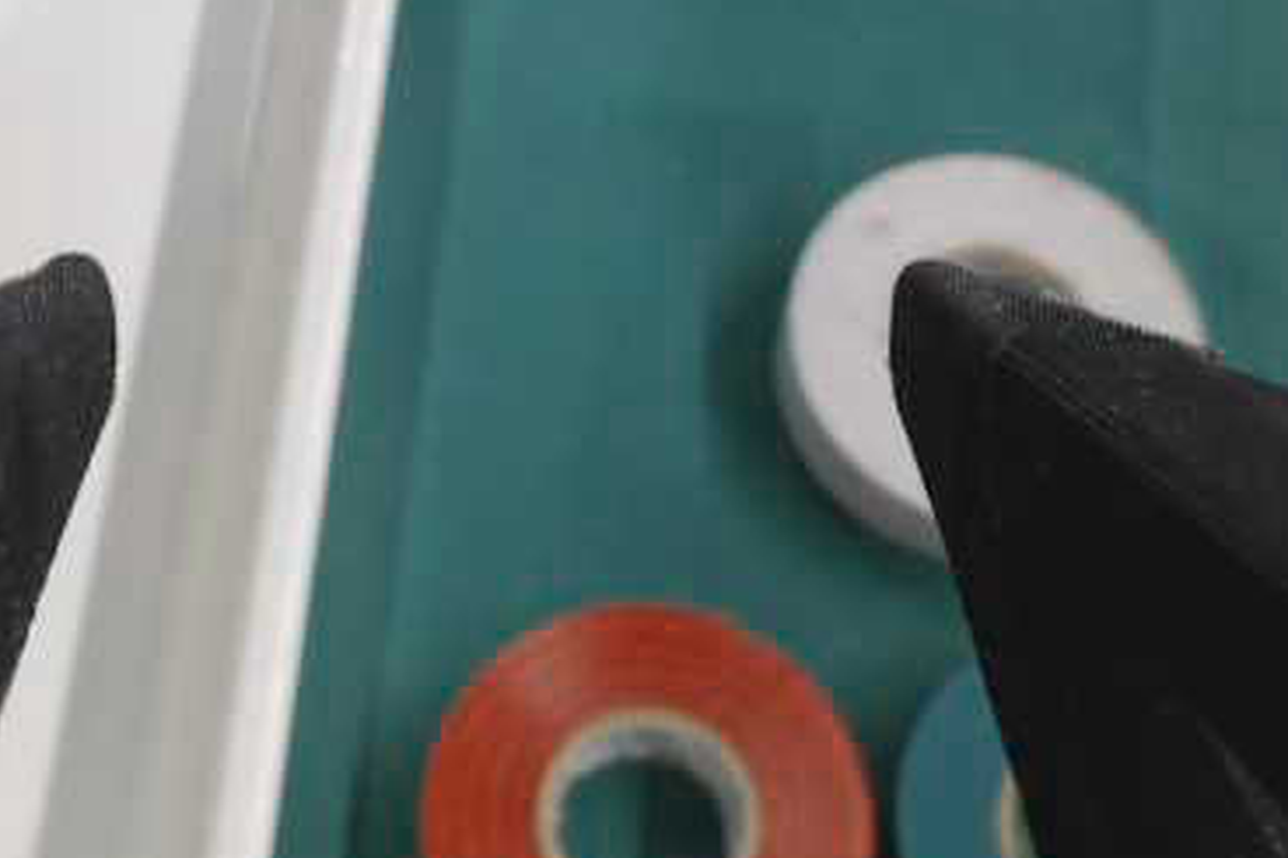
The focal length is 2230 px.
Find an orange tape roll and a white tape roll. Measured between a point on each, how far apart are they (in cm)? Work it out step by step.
Orange tape roll: pixel (610, 684), depth: about 37.1 cm
White tape roll: pixel (1013, 218), depth: about 41.5 cm
Offset in the image plane: about 11.0 cm
Depth offset = 41.5 - 37.1 = 4.4 cm
Distance = sqrt(offset in the image plane^2 + depth offset^2) = sqrt(11.0^2 + 4.4^2) = 11.8 cm
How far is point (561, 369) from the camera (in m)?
0.417
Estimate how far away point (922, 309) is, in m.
0.155
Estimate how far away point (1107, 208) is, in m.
0.416
